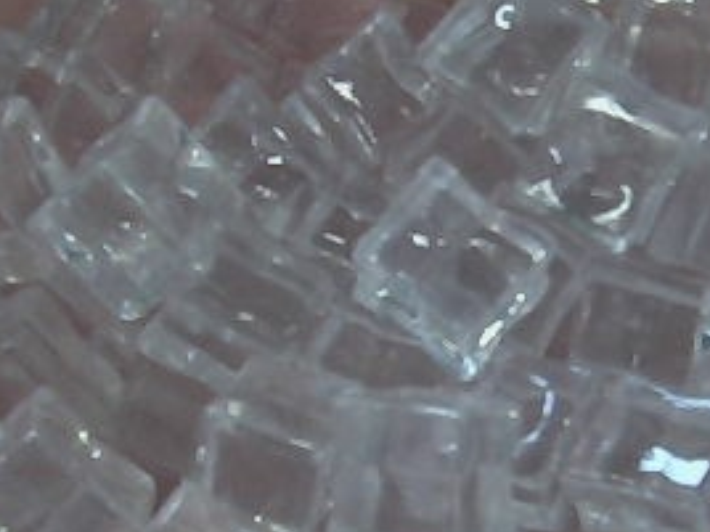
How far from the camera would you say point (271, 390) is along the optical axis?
189 millimetres

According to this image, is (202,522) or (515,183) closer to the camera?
(202,522)

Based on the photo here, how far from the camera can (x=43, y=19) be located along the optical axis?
214 millimetres

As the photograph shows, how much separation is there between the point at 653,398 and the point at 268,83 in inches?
3.56

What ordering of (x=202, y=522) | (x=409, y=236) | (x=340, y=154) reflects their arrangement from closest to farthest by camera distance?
1. (x=202, y=522)
2. (x=409, y=236)
3. (x=340, y=154)

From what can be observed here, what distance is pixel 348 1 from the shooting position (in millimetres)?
234

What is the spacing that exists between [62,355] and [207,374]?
0.073 feet

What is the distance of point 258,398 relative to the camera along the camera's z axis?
0.187m

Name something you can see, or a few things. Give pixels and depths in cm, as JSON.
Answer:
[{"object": "ice", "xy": [483, 350], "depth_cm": 19.1}]

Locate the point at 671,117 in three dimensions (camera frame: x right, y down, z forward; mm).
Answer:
(51, -24, 200)

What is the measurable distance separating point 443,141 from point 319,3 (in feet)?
0.135

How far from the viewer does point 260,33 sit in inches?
9.09

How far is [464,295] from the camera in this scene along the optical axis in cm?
19.3

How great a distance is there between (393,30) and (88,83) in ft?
0.177

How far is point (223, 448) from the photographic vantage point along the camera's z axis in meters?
0.179

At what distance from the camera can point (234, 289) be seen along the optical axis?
0.654 feet

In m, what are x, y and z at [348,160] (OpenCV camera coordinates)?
(-0.001, -0.018, 0.218)

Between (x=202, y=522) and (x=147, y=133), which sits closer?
(x=202, y=522)
